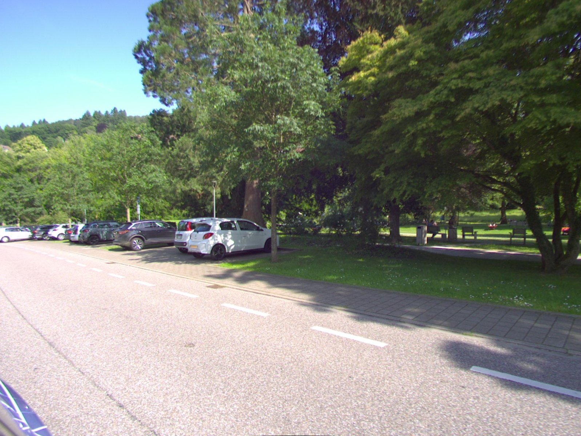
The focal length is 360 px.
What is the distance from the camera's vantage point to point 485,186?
35.9ft

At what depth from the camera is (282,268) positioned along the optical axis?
1037cm

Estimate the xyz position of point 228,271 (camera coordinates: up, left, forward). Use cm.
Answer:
(-151, 177, 1052)

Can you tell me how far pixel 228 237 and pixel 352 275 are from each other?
6.15m

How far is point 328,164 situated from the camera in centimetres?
1136

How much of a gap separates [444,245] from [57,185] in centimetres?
3109

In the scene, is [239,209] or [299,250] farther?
[239,209]

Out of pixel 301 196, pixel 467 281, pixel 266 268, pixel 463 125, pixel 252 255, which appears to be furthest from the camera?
pixel 301 196

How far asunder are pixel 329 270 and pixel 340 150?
3552 mm

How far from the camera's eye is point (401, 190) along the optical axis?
8780 mm

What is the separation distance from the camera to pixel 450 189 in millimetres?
8125

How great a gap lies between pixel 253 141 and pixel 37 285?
6.59 metres

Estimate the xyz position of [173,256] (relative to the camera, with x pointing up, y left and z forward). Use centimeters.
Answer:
(-161, 501, 1568)

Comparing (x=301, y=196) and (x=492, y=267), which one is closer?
(x=492, y=267)

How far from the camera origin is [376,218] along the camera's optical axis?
44.6 feet

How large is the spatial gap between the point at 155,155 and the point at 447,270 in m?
20.3

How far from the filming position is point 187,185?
1070 inches

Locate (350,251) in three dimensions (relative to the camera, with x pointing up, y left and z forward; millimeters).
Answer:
(-1246, -2309, 13931)

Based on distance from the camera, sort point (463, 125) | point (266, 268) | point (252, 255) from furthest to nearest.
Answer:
1. point (252, 255)
2. point (266, 268)
3. point (463, 125)

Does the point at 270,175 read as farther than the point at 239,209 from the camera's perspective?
No

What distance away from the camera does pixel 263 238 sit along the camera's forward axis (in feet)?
47.9

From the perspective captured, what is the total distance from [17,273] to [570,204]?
16412 mm

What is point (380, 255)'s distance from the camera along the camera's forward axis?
42.4 feet
